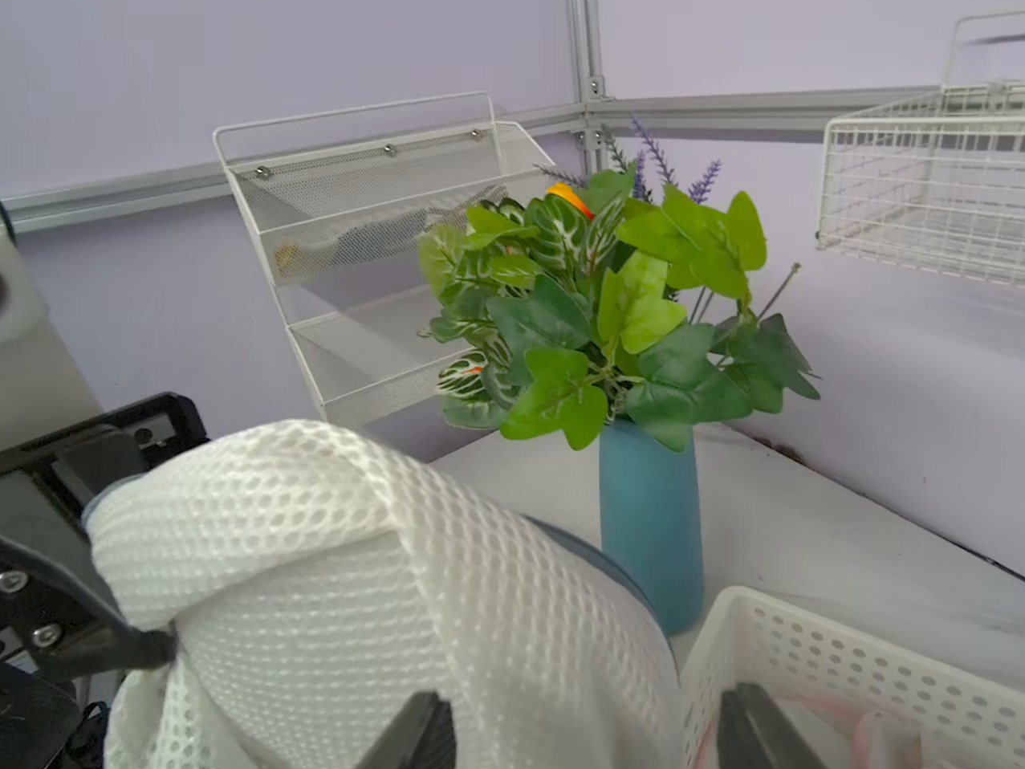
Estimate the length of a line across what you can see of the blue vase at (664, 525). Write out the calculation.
Actual size ≈ 8.6 cm
Edge pixels: (601, 530), (700, 523)
Size in pixels = √((700 − 601)² + (530 − 523)²) = 99 px
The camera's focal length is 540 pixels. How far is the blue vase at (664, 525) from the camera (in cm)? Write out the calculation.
Distance = focal length × actual size ÷ size in pixels = 540 × 8.6 ÷ 99 = 46.9 cm
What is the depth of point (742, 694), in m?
0.089
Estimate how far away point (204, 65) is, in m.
0.544
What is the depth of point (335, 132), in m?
0.624
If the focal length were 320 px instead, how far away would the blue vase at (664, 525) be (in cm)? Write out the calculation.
Distance = focal length × actual size ÷ size in pixels = 320 × 8.6 ÷ 99 = 27.8 cm
